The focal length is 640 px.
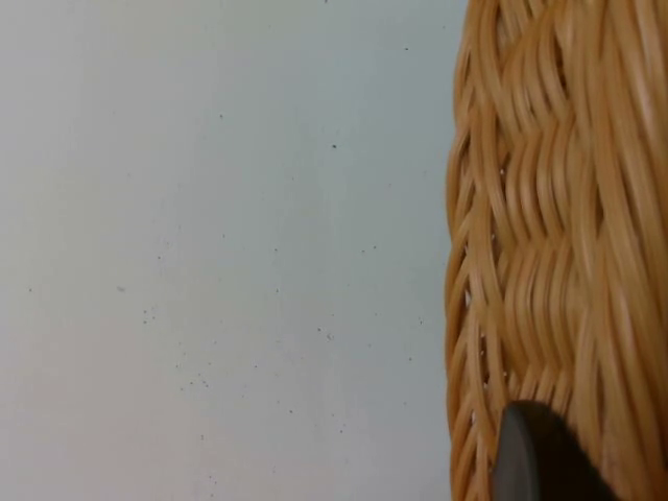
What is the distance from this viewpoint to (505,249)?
124 millimetres

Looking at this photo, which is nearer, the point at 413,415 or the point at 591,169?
the point at 591,169

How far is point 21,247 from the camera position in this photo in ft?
0.765

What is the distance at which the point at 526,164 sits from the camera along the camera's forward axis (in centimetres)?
11.6

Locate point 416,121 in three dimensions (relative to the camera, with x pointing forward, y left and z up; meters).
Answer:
(0.258, -0.032, 0.057)

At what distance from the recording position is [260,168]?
0.254 metres

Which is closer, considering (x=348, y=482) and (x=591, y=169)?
(x=591, y=169)

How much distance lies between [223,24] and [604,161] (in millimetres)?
200

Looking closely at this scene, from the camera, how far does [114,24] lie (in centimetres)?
25.7

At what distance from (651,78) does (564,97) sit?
0.023 m

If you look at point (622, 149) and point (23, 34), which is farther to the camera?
point (23, 34)

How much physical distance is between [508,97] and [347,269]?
13.7 cm

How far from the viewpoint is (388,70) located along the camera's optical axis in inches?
10.09

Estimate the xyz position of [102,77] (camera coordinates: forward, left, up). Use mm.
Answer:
(255, 93, 73)

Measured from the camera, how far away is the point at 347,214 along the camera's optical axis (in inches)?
9.94

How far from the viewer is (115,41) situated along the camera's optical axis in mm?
258

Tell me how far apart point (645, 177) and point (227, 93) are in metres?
0.198

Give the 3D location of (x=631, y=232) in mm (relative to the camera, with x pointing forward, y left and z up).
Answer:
(85, -39, 4)

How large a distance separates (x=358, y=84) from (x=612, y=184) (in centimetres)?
18.0

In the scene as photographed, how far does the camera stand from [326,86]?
253 mm

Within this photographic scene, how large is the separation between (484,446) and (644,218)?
0.208 ft
